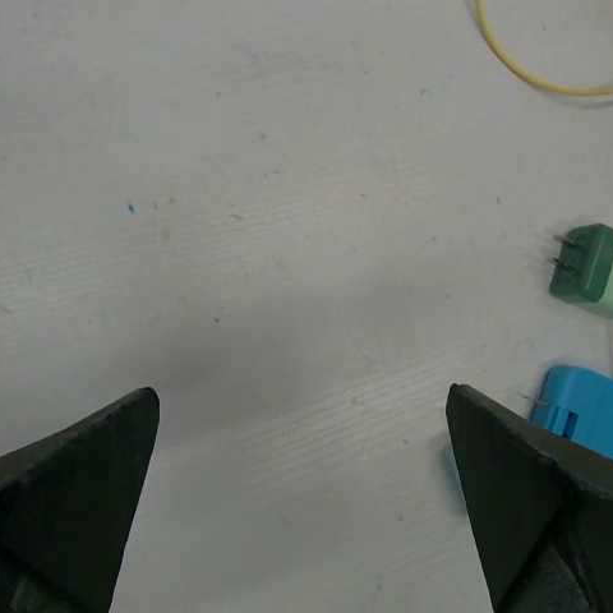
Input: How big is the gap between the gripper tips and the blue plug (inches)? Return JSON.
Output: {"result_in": 7.5}
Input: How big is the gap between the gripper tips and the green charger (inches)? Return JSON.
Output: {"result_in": 7.5}
